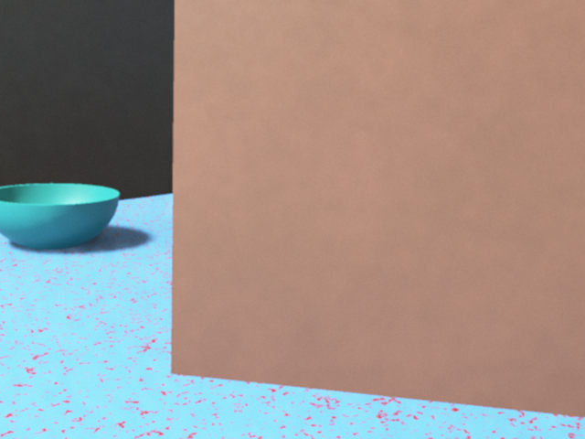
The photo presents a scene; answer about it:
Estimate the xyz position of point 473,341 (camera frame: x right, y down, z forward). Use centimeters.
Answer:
(6.2, 4.2, 25.1)

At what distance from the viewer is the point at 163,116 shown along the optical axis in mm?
954

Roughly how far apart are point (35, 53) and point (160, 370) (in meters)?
0.621

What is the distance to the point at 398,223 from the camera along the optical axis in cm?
24.8

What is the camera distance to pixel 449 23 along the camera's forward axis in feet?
0.767

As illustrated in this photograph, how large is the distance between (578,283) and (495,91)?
68mm

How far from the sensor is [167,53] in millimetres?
944

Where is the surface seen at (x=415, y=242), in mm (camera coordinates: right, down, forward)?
(41, 8, 248)

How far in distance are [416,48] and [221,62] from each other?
64mm

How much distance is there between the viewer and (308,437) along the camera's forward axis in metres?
0.227

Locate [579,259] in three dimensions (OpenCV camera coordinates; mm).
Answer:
(93, 13, 242)

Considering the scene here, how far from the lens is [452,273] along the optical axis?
24.8 cm

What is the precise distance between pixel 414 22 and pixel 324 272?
0.088 metres

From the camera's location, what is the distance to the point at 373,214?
0.814 feet

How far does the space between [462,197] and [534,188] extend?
2.2cm

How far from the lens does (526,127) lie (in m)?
0.236

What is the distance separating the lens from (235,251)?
10.12 inches

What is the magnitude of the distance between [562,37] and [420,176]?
61mm
